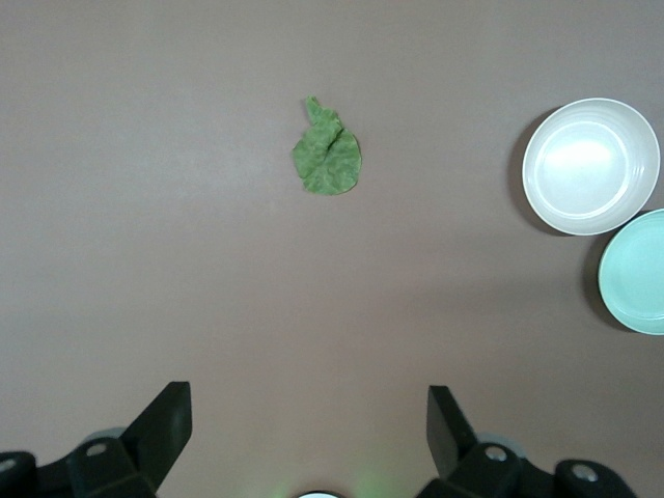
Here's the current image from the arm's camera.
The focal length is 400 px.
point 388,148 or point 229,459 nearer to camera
Point 388,148 is closer to the camera.
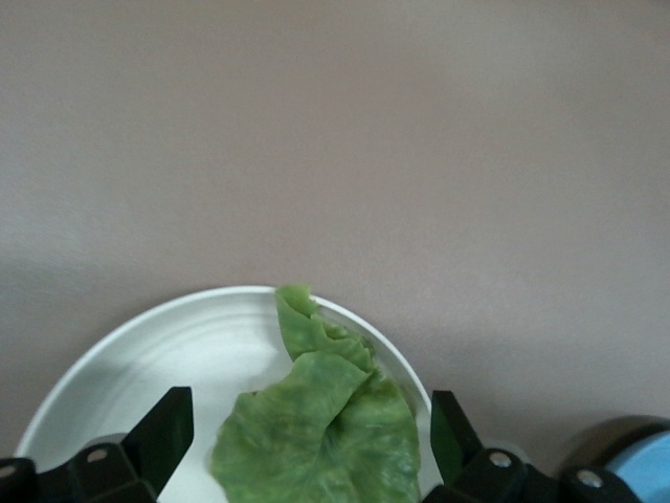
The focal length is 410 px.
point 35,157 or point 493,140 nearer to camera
Point 35,157 is closer to the camera.
